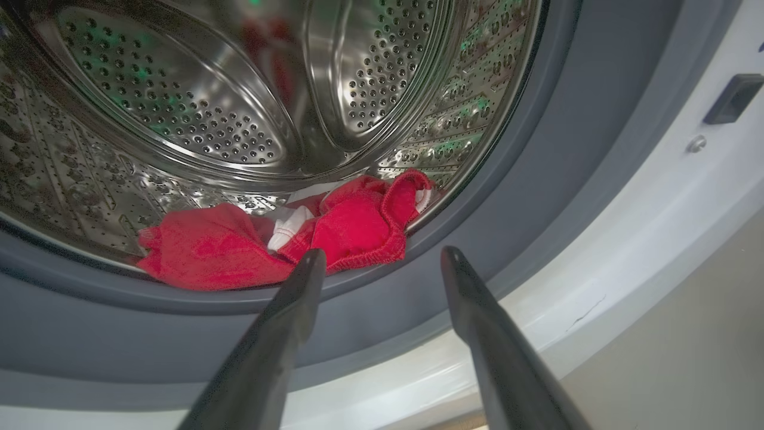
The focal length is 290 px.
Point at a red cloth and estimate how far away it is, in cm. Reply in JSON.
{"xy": [208, 254], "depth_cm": 19.0}
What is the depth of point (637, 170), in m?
0.13
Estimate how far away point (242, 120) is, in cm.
40.4
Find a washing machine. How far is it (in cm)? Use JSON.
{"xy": [187, 103], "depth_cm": 37.3}
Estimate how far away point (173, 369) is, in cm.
15.5
